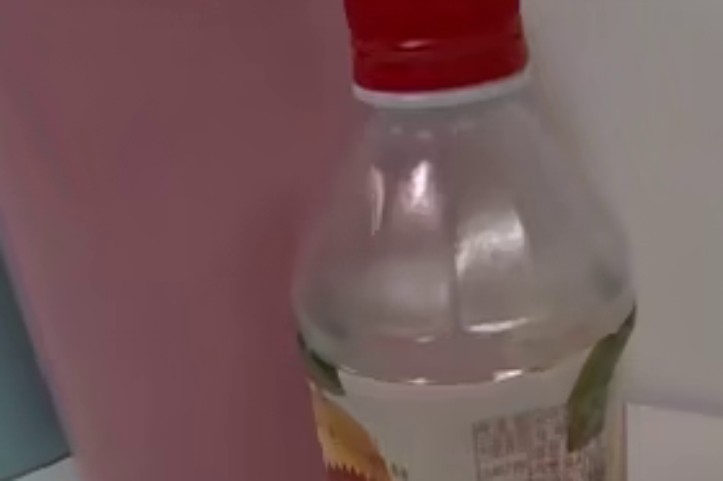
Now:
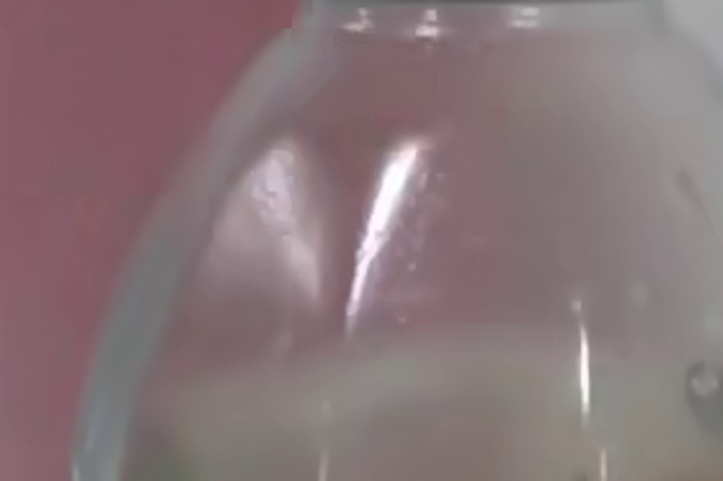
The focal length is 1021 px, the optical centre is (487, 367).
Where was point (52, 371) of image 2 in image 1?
[132, 199]
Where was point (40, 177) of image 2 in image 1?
[124, 72]
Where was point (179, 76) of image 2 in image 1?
[205, 6]
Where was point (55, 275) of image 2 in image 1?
[134, 134]
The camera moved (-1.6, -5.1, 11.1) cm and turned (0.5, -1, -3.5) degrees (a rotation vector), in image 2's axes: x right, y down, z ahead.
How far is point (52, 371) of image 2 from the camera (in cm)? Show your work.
Match in image 1: (132, 199)
Lens distortion: small
Corrected for the turn = (132, 199) rotated by (-0.5, 1, 3.5) degrees = (163, 188)
Shift in y = 188 - 371 = -183 px
Pixels from centre = 188 - 367 = -179 px
Depth = (focal length * move down - pixels from centre * move ahead) / shift = (1021 * (-5.1) - (-179) * 11.1) / (-183) = (-5207.1 - (-1986.9)) / (-183) = -3220.2 / (-183) = 17.6 cm
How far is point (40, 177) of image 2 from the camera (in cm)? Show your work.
Match in image 1: (124, 72)
Lens distortion: small
Corrected for the turn = (124, 72) rotated by (-0.5, 1, 3.5) degrees = (163, 62)
Shift in x = 163 - 40 = 123 px
Pixels from centre = 163 - 487 = -324 px
Depth = (focal length * move right - pixels from centre * move ahead) / shift = (1021 * (-1.6) - (-324) * 11.1) / 123 = (-1633.6 - (-3596.4)) / 123 = 1962.8 / 123 = 16.0 cm
